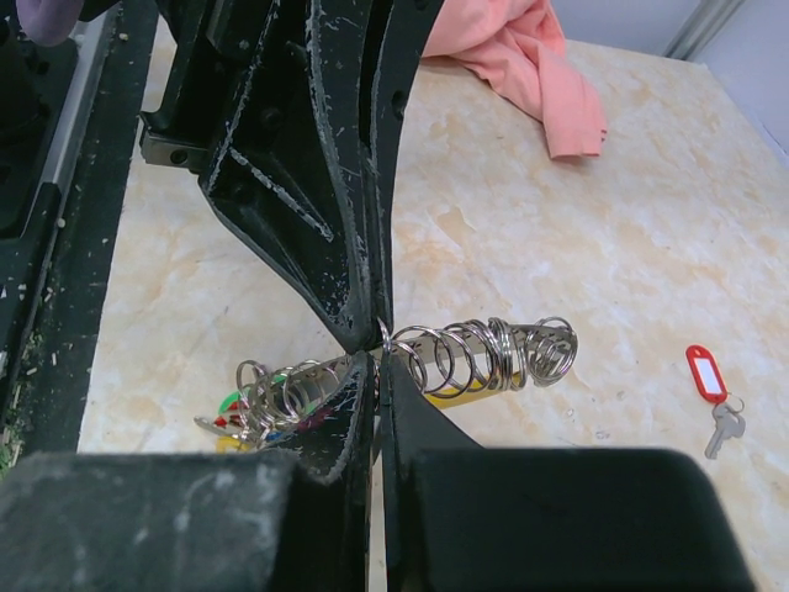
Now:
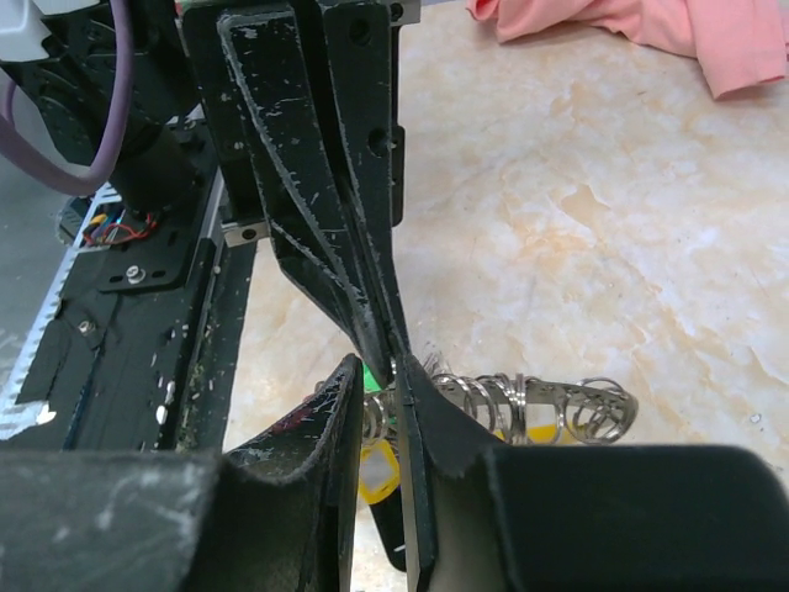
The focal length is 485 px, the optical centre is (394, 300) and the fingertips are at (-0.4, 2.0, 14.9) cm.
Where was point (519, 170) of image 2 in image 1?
[402, 182]
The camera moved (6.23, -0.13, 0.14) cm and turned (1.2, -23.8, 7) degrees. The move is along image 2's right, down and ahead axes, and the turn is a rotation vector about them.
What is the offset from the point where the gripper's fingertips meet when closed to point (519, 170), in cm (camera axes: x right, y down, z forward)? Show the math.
Same point in image 1: (402, 182)
Lens distortion: small
Without the rotation = (402, 182) rotated by (-1.2, 23.8, -7) degrees = (600, 169)
Parallax in x = 600 - 519 = 81 px
Pixels from centre = 600 - 394 = 206 px
Depth = (focal length * move right - pixels from centre * move ahead) / parallax = (485 * 6.23 - 206 * 0.14) / 81 = (3021.55 - 28.84) / 81 = 2992.71 / 81 = 36.9 cm
Right of the camera = (x - centre x) * depth / focal length = (519 - 394) * 36.9 / 485 = 9.5 cm
Down from the camera = (y - centre y) * depth / focal length = (170 - 300) * 36.9 / 485 = -9.9 cm
Offset = (right, down, depth) - fingertips = (9.5, -9.9, 36.9) - (-0.4, 2.0, 14.9) = (9.9, -11.9, 22.0) cm
If I closed now, would that point be between the fingertips? no
